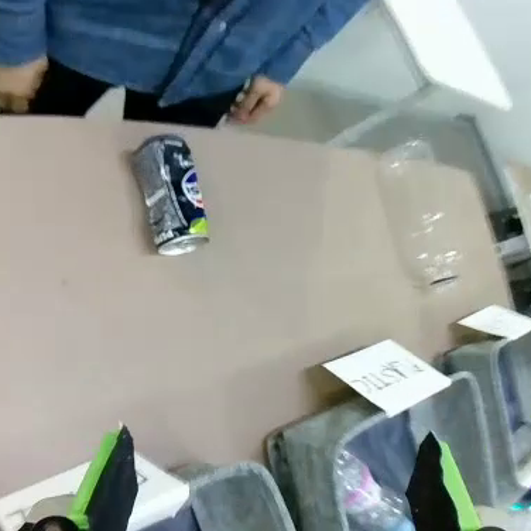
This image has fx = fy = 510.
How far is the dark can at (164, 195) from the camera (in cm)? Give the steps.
Real span ≈ 5.7 cm
Edges: (143, 200), (200, 188)
Span in the image = √((200 - 143)² + (200 - 188)²) = 58 px
Distance from the camera = focal length · real span / span in the image = 510 · 5.7 / 58 = 50.1 cm
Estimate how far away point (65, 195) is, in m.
0.455
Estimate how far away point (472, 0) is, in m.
1.907
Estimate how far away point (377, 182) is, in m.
0.754
